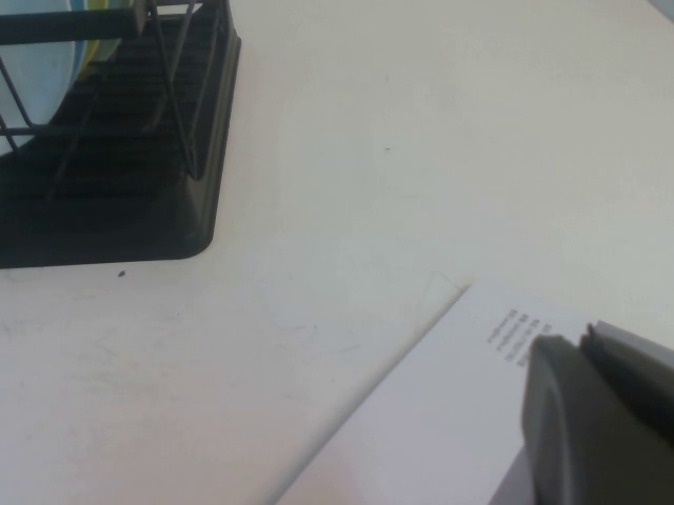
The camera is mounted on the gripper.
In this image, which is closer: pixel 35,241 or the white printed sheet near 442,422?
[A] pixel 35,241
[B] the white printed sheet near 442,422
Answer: [B] the white printed sheet near 442,422
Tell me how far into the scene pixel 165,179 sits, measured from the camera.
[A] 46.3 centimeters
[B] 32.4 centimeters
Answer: [B] 32.4 centimeters
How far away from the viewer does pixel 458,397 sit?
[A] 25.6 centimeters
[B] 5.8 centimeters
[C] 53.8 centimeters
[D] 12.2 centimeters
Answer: [A] 25.6 centimeters
